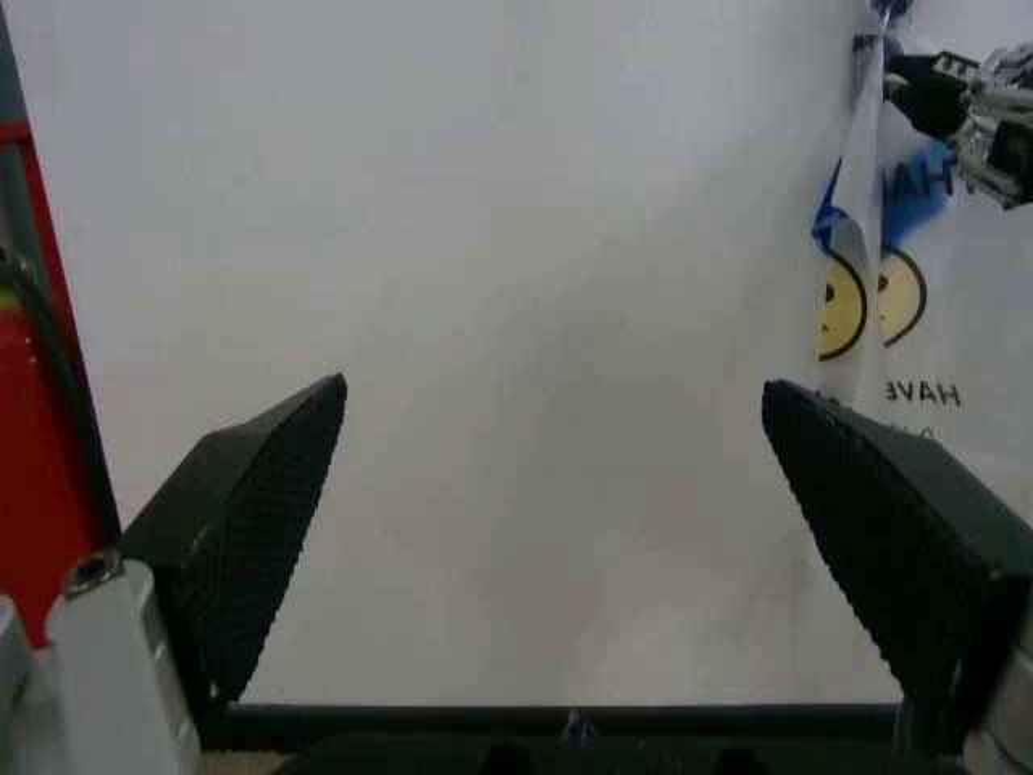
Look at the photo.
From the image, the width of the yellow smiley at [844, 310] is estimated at 1.6 in.
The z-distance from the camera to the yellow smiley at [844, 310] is 19.8 in.
